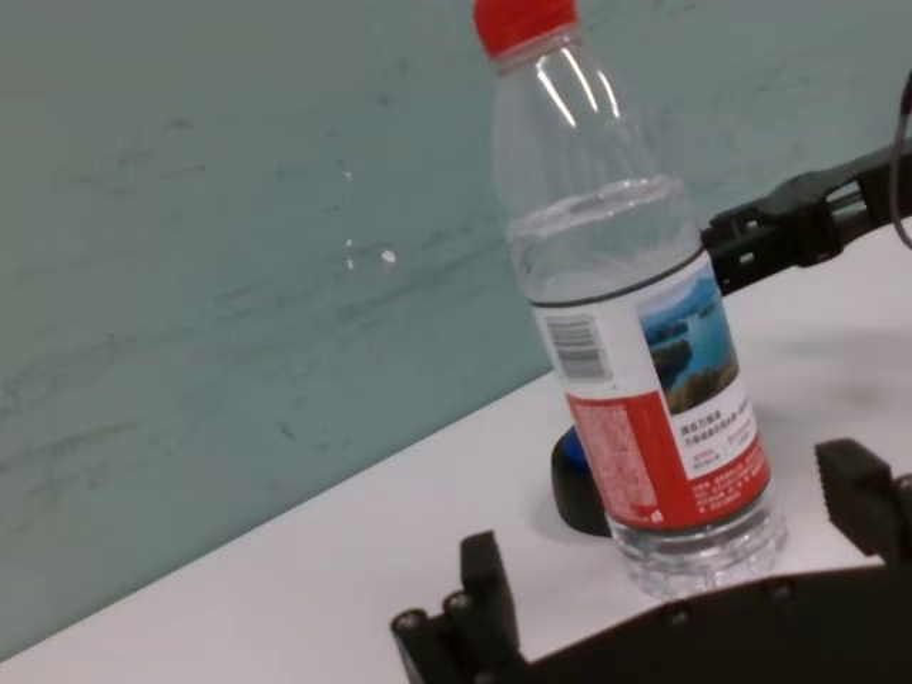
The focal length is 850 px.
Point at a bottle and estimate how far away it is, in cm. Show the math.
Position in the image: (613, 267)
Edge pixels: (534, 315), (708, 259)
Size in pixels = sqrt((708 - 534)**2 + (315 - 259)**2) = 183 px
Real size ~ 6.1 cm
Depth = focal length * real size / size in pixels = 850 * 6.1 / 183 = 28.3 cm
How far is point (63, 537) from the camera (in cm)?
49.9
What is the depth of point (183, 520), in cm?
52.7
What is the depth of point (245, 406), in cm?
53.4
